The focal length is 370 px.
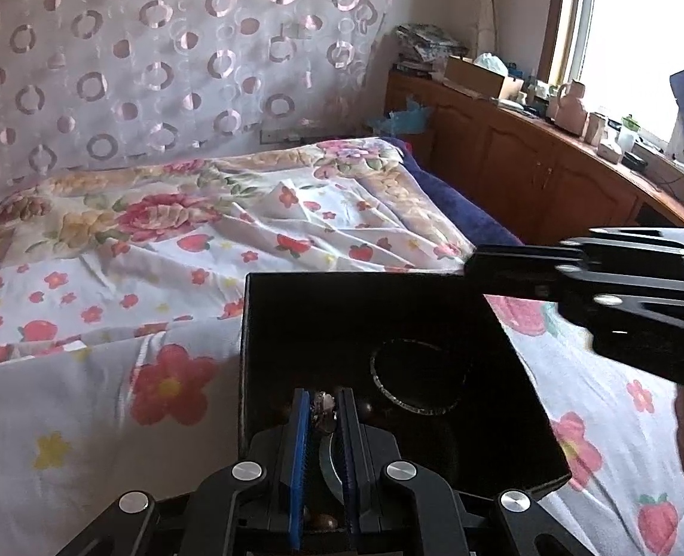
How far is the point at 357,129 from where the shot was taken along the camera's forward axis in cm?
199.2

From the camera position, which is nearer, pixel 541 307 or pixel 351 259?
pixel 541 307

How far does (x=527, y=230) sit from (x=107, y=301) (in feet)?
4.858

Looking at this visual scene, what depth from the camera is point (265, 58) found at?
1.580 meters

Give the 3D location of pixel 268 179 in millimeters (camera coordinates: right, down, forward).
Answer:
(-209, -287, 1019)

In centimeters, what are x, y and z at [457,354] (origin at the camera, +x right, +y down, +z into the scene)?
(6.7, 4.3, 20.3)

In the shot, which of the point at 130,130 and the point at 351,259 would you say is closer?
the point at 351,259

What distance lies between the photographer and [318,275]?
0.612 ft

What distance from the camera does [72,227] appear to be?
28.49 inches

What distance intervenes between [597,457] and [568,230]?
1298 millimetres

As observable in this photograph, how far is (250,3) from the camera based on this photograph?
53.60 inches

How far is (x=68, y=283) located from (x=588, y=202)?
157.1 centimetres

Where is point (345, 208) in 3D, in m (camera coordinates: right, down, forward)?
(0.009, -0.178, 0.930)

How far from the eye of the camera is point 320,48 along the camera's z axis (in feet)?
5.394

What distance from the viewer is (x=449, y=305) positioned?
20.3 cm

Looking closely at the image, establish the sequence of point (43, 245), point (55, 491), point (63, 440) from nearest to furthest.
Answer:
point (55, 491) → point (63, 440) → point (43, 245)

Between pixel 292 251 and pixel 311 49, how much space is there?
4.752 ft

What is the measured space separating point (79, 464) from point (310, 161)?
1109 millimetres

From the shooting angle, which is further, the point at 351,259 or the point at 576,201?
the point at 576,201

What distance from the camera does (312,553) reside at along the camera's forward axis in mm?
122

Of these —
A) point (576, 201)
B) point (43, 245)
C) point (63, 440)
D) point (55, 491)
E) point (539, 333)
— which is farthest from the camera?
point (576, 201)

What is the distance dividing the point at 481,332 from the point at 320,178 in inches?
37.24

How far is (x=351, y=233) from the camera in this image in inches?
32.60
